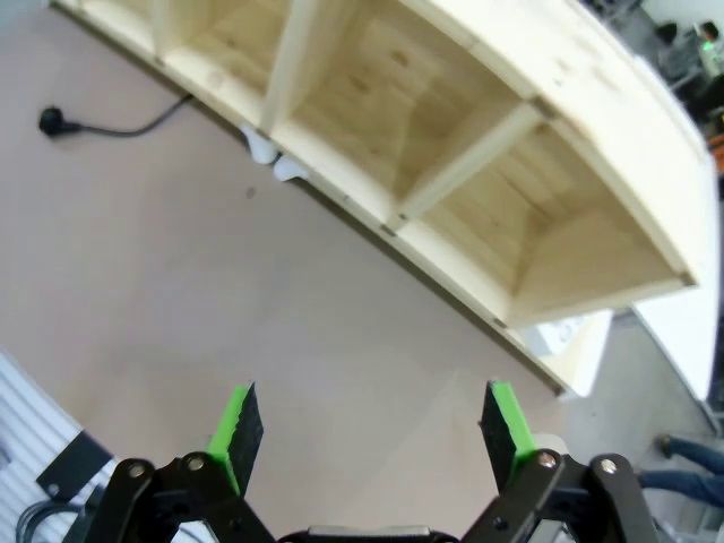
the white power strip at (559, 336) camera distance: 0.512 m.
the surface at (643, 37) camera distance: 3.555 m.
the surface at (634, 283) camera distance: 0.328 m.
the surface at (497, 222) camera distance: 0.539 m.
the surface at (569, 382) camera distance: 0.551 m.
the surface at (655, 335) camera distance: 0.777 m.
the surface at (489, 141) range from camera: 0.294 m.
